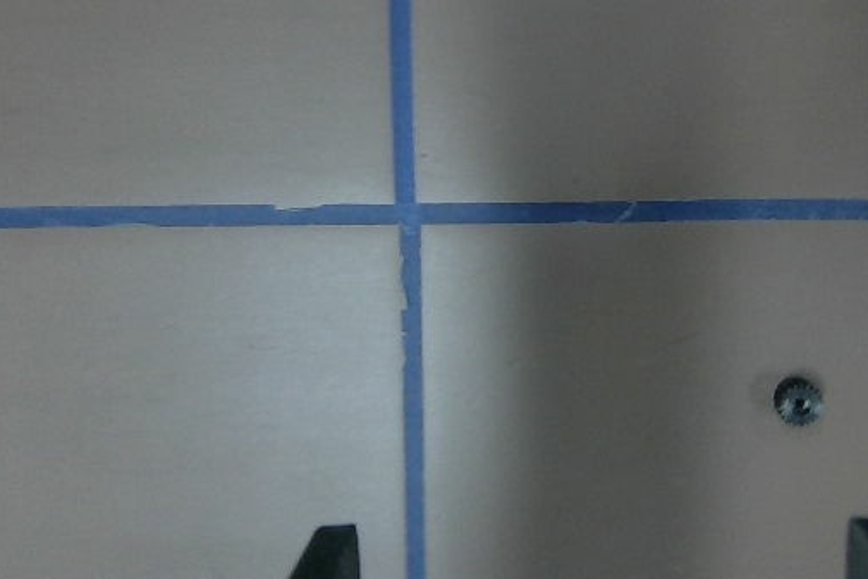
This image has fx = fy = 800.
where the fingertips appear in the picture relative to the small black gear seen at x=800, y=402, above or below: Below.
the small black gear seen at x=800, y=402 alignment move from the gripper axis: Right: 11.3 centimeters and down: 4.1 centimeters.
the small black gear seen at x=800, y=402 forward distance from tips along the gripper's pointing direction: 22.2 centimeters.
